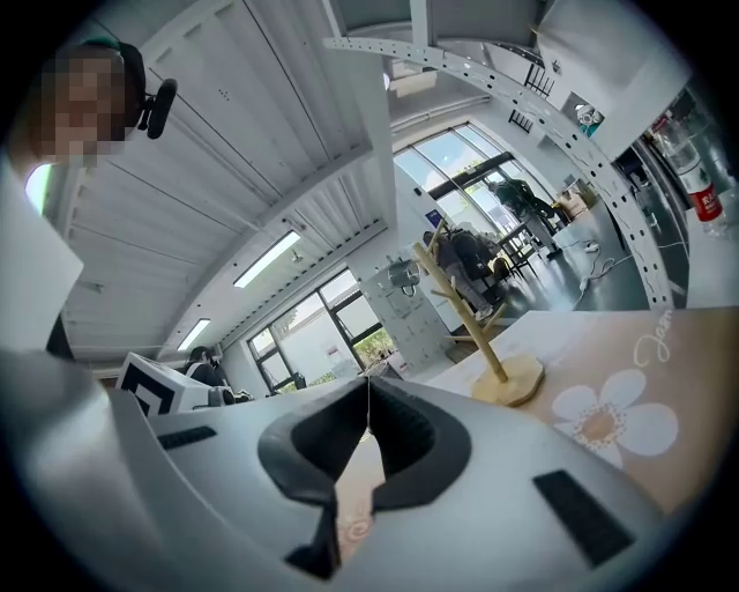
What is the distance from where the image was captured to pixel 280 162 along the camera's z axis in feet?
4.773

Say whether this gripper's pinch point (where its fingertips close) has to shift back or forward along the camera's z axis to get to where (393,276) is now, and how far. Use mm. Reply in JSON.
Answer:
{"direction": "forward", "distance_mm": 262}

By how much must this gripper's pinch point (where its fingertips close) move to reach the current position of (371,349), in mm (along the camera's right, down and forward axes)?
(85, 1144, 3449)

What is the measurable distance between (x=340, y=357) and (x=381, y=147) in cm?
335.0

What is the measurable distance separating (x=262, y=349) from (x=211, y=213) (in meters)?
3.310

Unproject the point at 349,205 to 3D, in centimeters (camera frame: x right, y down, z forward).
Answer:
(-29.9, -143.9, 268.7)

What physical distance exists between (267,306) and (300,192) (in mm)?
2799

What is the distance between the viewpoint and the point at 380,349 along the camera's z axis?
3.513 m

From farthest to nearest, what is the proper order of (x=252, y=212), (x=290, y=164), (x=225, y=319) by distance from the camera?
1. (x=225, y=319)
2. (x=252, y=212)
3. (x=290, y=164)

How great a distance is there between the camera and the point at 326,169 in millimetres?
1776

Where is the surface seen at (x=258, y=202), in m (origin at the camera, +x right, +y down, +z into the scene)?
(-1.273, -1.046, 1.707)

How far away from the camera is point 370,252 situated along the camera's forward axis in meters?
3.627

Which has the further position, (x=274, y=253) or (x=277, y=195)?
(x=274, y=253)

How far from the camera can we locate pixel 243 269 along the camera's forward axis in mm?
2467

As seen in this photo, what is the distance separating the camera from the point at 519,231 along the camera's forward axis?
2359mm

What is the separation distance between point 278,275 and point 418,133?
17.571 ft

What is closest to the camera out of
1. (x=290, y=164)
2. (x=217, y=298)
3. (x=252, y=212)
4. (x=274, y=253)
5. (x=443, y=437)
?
(x=443, y=437)

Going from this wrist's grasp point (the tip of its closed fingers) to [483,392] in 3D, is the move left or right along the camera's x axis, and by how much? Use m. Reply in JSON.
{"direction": "right", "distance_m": 0.241}

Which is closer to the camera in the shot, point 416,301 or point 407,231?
point 416,301

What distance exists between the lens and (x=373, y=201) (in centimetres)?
292.9

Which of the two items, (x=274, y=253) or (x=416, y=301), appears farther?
(x=416, y=301)

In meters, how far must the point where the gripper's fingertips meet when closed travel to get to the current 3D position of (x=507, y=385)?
0.329

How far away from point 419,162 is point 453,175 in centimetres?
97.6

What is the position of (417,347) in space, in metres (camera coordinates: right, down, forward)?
(0.827, 0.907, 2.760)

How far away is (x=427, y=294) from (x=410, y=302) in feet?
1.049

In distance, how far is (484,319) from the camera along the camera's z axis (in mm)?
2200

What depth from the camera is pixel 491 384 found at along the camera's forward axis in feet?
0.956
